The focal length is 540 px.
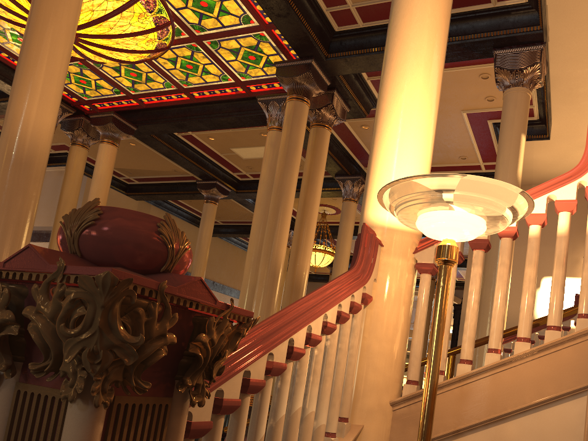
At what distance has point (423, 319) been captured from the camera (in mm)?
2675

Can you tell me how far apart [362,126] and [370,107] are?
3.22ft

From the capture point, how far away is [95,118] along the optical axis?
1165cm

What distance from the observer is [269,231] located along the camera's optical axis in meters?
7.97

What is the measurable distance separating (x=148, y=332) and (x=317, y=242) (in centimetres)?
1821

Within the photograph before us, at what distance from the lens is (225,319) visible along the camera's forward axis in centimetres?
126

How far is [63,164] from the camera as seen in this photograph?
15.2 meters

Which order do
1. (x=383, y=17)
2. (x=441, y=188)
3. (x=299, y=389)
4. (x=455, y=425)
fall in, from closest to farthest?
(x=441, y=188) < (x=299, y=389) < (x=455, y=425) < (x=383, y=17)

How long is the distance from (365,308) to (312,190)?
247 inches

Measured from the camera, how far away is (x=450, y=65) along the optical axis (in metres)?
8.49

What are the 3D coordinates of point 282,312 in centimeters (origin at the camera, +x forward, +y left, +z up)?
(196, 4, -34)

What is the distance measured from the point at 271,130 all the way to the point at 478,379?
7642 millimetres

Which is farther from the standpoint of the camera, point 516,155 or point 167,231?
point 516,155

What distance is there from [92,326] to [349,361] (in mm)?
1719

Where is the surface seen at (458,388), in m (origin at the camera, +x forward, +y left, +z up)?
(2.45, -0.80, -0.80)

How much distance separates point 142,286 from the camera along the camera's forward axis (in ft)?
3.42

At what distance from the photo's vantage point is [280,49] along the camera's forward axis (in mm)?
8798

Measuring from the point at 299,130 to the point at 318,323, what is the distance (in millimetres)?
6506

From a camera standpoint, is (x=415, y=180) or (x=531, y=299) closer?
(x=415, y=180)

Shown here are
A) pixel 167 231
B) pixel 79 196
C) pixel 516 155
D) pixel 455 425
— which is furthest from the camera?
pixel 79 196

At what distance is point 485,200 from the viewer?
70.8 inches

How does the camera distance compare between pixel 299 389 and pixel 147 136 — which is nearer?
pixel 299 389

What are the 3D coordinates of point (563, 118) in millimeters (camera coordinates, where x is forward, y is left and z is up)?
(9486, -4693, 1788)
